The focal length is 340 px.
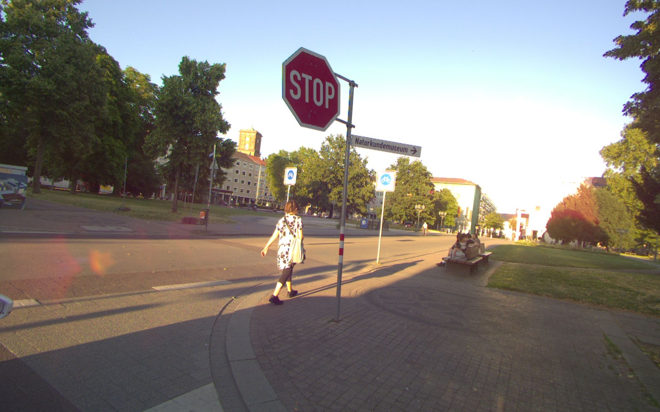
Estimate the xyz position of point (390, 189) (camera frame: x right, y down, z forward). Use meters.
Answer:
(1.93, -0.81, 11.14)

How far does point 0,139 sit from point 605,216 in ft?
328

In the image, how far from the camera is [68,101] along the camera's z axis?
23.8 meters

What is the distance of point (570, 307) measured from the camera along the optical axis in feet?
23.4

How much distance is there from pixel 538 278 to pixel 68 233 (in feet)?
46.5

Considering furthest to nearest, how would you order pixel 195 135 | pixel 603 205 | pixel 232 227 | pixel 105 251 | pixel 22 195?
pixel 603 205
pixel 195 135
pixel 232 227
pixel 22 195
pixel 105 251

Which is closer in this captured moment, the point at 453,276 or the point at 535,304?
the point at 535,304

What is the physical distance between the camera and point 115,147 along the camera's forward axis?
3294 cm

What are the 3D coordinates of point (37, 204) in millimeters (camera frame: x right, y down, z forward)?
(-16402, -600, 18914)

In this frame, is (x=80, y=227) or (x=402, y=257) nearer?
(x=80, y=227)

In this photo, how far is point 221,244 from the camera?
11.5 metres

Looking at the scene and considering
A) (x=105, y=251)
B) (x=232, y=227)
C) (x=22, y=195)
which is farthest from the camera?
(x=232, y=227)

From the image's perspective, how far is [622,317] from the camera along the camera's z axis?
670 cm

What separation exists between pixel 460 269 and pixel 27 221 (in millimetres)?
14097

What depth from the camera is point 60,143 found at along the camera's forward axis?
28.5m

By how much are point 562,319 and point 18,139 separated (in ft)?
196

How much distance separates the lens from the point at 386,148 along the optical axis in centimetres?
473

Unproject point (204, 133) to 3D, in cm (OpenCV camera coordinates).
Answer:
(-735, -458, 1969)

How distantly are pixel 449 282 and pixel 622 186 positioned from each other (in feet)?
315

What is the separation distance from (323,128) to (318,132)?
0.50 feet

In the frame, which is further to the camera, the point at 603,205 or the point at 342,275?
the point at 603,205

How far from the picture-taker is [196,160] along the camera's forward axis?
1968 cm

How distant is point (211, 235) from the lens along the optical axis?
581 inches
